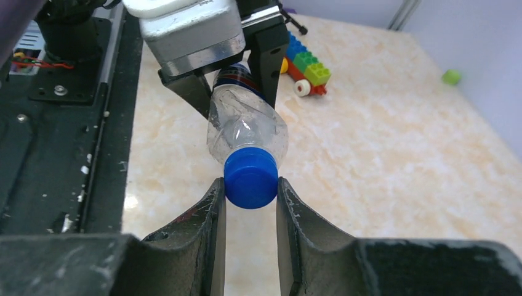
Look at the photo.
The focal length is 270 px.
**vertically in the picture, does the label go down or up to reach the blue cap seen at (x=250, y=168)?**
Down.

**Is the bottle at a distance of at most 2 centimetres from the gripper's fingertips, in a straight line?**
No.

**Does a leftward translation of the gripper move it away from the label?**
No.

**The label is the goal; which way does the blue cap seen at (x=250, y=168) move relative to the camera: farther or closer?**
Farther.

